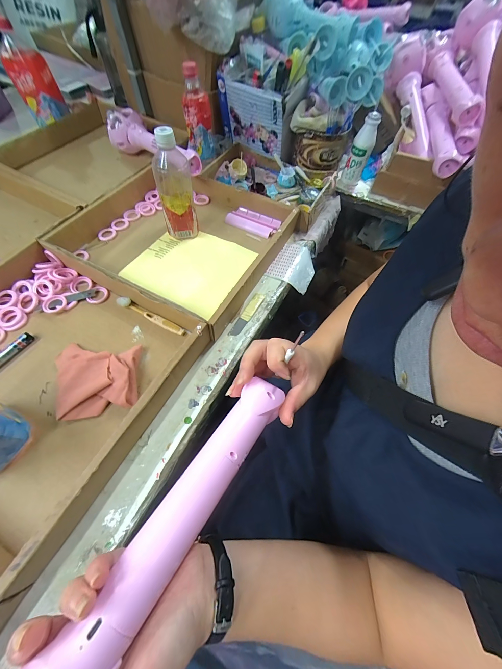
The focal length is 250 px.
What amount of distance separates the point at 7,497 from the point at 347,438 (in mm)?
411

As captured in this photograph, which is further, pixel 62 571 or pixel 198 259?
pixel 198 259

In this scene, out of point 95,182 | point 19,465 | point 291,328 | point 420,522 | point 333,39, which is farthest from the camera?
point 291,328

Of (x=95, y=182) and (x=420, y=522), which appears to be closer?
(x=420, y=522)

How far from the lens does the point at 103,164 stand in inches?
25.93

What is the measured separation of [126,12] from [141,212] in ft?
1.46

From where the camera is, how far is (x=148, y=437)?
346 mm

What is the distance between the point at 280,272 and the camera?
513 mm

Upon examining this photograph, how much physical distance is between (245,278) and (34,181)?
52.1 cm

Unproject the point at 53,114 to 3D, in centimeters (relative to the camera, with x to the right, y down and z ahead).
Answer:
(-54.5, -60.7, 68.8)

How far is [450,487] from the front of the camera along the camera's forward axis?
0.17m

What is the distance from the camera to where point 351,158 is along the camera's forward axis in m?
0.63

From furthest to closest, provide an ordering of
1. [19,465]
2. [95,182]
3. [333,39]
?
[95,182], [333,39], [19,465]

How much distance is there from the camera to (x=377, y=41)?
2.007ft

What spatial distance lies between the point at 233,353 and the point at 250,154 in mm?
587

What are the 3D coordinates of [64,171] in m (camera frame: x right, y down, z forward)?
(-0.471, -0.412, 0.629)

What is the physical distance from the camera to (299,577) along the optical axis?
0.715ft

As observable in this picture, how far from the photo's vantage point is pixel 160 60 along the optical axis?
580mm

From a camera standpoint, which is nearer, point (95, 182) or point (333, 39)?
point (333, 39)

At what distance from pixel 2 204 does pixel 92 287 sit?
1.203 feet

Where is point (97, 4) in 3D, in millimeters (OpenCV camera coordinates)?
(-383, -825, 623)

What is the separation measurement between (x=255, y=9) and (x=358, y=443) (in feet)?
3.13

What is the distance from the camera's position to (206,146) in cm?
60.8
